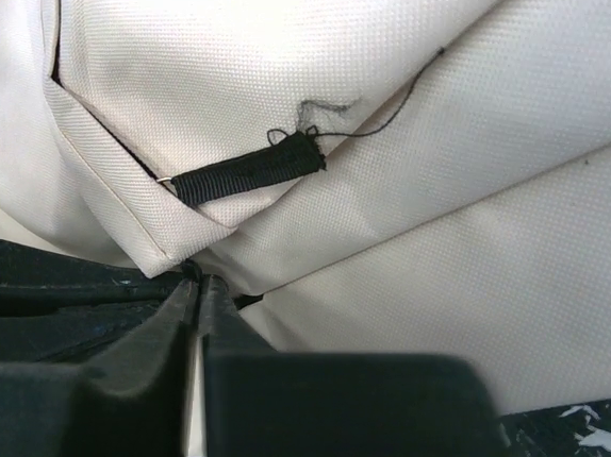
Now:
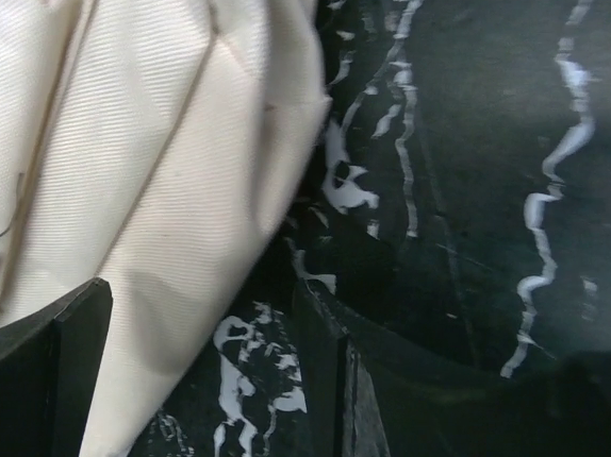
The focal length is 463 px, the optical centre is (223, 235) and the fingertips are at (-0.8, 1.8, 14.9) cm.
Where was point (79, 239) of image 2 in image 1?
[433, 173]
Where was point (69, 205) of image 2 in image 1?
[458, 121]
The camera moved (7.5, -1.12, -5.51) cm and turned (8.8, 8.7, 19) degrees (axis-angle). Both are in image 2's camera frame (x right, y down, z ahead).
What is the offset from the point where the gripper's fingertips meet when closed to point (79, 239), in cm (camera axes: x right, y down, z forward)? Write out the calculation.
Same point in image 1: (433, 173)
Lens distortion: small
Without the rotation = (433, 173) rotated by (-8.8, -8.7, -19) degrees = (334, 195)
Shift in x = 334 − 79 = 255 px
Pixels from centre = 334 − 223 = 111 px
Depth = (focal length × move right − pixels from centre × move ahead) ÷ shift = (463 × 7.5 − 111 × (-5.51)) ÷ 255 = (3472.5 − (-611.61)) ÷ 255 = 4084.11 ÷ 255 = 16.0 cm
Right of the camera = (x − centre x) × depth ÷ focal length = (79 − 223) × 16.0 ÷ 463 = -5.0 cm
Down from the camera = (y − centre y) × depth ÷ focal length = (239 − 235) × 16.0 ÷ 463 = 0.1 cm
Offset = (right, down, depth) − fingertips = (-5.0, 0.1, 16.0) − (-0.8, 1.8, 14.9) = (-4.2, -1.7, 1.1) cm
Would closing now pinch that exact spot? no
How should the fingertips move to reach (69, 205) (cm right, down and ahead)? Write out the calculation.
Same point in image 1: (458, 121)
Lens distortion: small
Without the rotation = (458, 121) rotated by (-8.8, -8.7, -19) degrees = (337, 145)
Shift in x = 337 − 69 = 268 px
Pixels from centre = 337 − 223 = 114 px
Depth = (focal length × move right − pixels from centre × move ahead) ÷ shift = (463 × 7.5 − 114 × (-5.51)) ÷ 268 = (3472.5 − (-628.14)) ÷ 268 = 4100.64 ÷ 268 = 15.3 cm
Right of the camera = (x − centre x) × depth ÷ focal length = (69 − 223) × 15.3 ÷ 463 = -5.1 cm
Down from the camera = (y − centre y) × depth ÷ focal length = (205 − 235) × 15.3 ÷ 463 = -1.0 cm
Offset = (right, down, depth) − fingertips = (-5.1, -1.0, 15.3) − (-0.8, 1.8, 14.9) = (-4.3, -2.8, 0.4) cm
Would closing now pinch that exact spot? no
